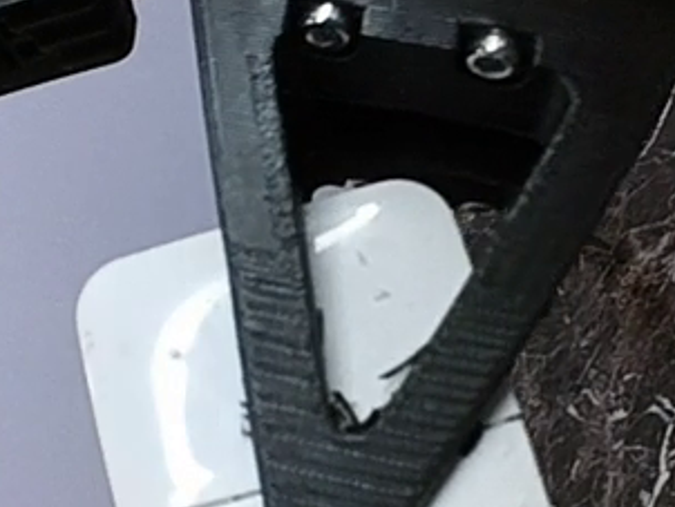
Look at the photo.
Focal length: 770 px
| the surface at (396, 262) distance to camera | 0.092 m |
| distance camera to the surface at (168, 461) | 0.091 m |
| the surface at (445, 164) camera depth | 0.125 m |
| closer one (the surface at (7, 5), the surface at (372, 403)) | The surface at (372, 403) |
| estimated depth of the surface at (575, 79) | 0.086 m |
